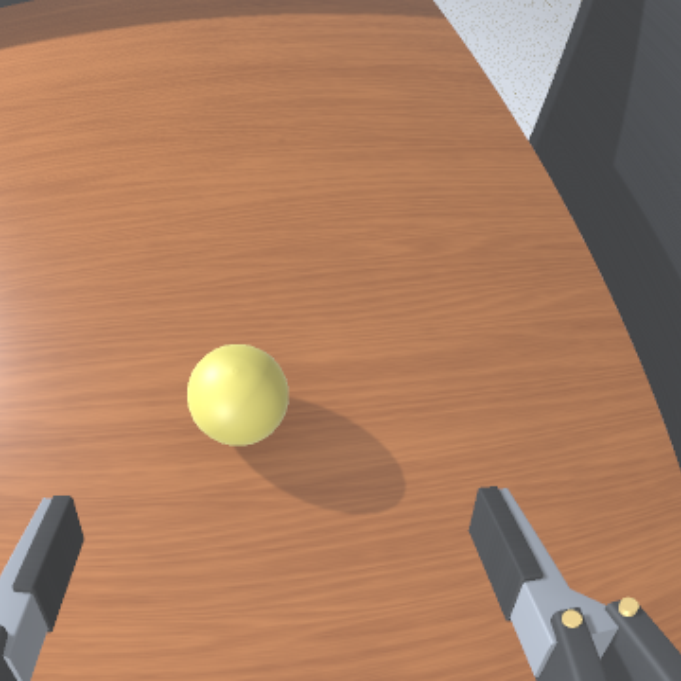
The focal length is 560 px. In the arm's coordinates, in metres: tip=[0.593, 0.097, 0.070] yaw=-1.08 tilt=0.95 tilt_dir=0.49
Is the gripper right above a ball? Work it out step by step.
Ball: pixel (237, 394)
Going straight down, the gripper lands at: (275, 566)
Error right in the picture ≈ -0.013 m
Error up in the picture ≈ 0.060 m
Picture right, in the arm's axes = (cos(yaw), sin(yaw)) = (cos(-1.08), sin(-1.08)) = (0.471, -0.882)
Picture up, in the arm's axes = (-sin(yaw), cos(yaw)) = (0.882, 0.471)
Move = error right × picture right + error up × picture up = -0.013 × (0.471, -0.882) + 0.060 × (0.882, 0.471) = (0.047, 0.040) m
Goal = tip + move = (0.593, 0.097) + (0.047, 0.040) = (0.640, 0.137) m
Distance to move = √(0.047² + 0.040²) = 0.062 m
Lined up (within 0.02 m)? 0.062 ≥ 0.02, so no
